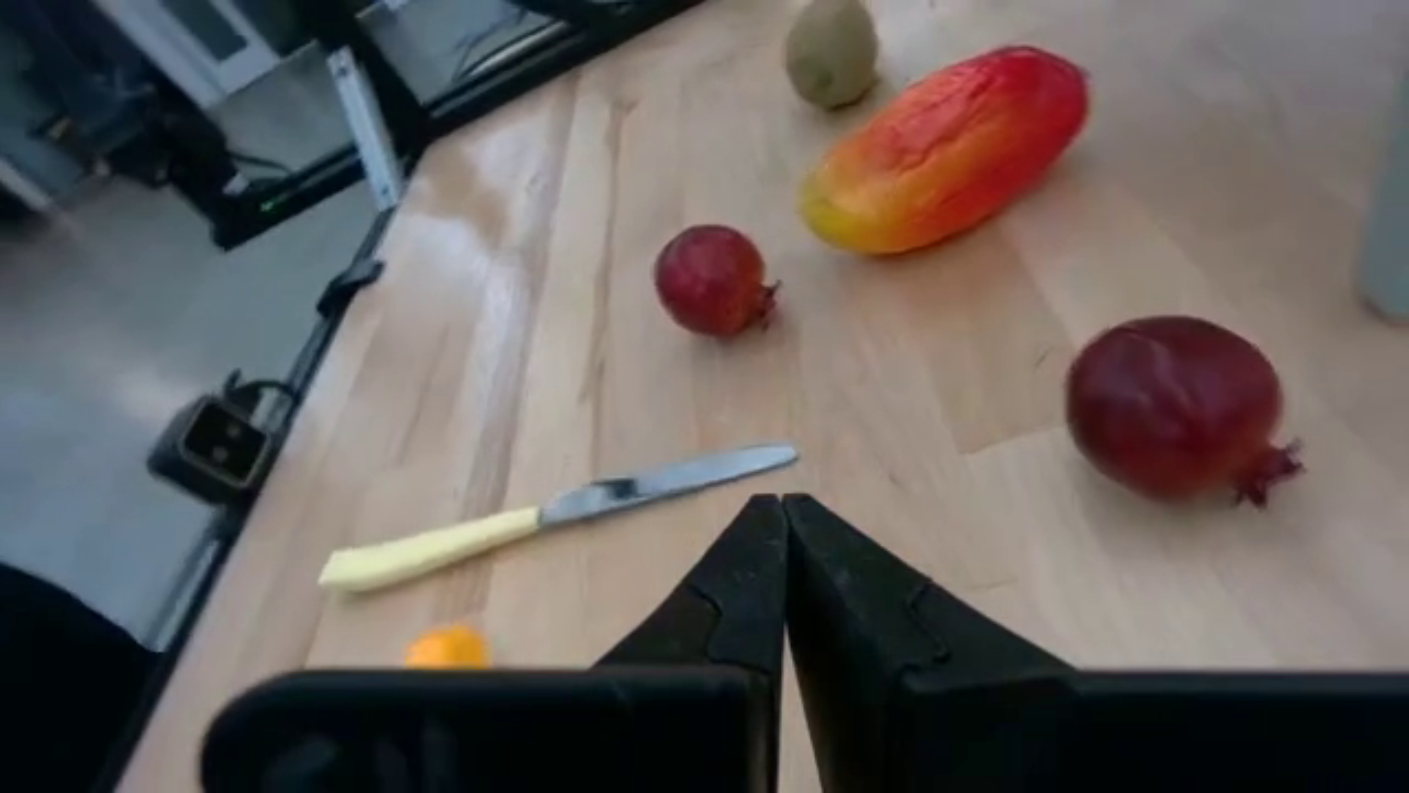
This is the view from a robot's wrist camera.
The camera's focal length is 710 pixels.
Relative to the red-orange-yellow oblong fruit @ (960, 144), is the camera's pointing error a rightward one? -> no
If the red-orange-yellow oblong fruit @ (960, 144) were pushed directly away from the centre of the photo, which way would it move in the image, left or right? -> right
